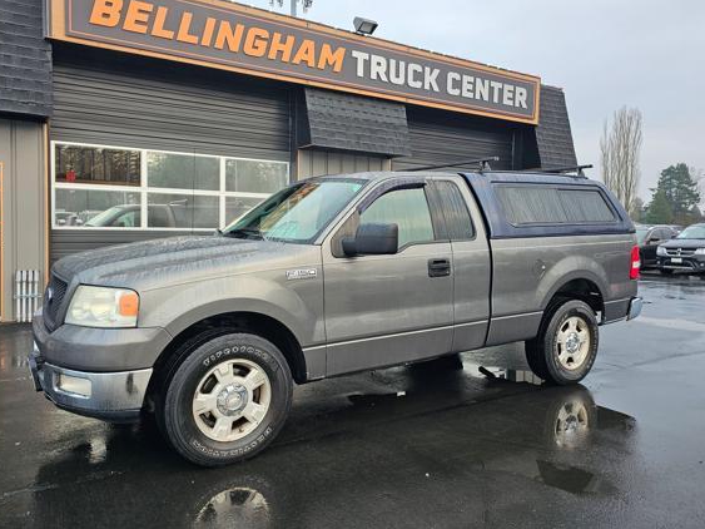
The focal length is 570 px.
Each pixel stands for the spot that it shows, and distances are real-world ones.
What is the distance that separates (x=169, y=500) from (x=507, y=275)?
3314 millimetres

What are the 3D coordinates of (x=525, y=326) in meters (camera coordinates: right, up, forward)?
(1.60, -0.57, 5.31)

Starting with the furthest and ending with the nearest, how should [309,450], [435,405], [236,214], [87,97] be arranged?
[236,214]
[87,97]
[435,405]
[309,450]

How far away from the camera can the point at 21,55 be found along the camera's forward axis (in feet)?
27.8

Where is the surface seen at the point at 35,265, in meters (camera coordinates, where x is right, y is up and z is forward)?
(-5.03, -0.01, 9.00)

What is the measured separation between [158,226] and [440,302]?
7.32 m

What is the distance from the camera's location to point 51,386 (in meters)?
3.57

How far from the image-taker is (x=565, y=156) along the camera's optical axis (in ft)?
53.0

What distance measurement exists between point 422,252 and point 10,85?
7210 millimetres

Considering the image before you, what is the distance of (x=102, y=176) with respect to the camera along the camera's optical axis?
9881mm

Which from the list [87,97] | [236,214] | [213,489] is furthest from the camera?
[236,214]

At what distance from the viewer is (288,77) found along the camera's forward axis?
434 inches

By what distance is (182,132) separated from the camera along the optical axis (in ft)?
35.1

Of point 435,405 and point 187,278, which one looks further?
point 435,405

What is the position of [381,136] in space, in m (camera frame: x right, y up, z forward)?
(0.62, 2.78, 12.30)

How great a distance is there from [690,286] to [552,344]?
11481 millimetres

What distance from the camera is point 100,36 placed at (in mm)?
8983

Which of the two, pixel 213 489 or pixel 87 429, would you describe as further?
pixel 87 429

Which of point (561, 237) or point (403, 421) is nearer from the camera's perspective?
point (403, 421)

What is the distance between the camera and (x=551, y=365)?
5.51 m

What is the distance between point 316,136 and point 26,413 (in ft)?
25.6

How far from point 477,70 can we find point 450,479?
1206cm

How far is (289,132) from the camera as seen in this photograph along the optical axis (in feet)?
39.1
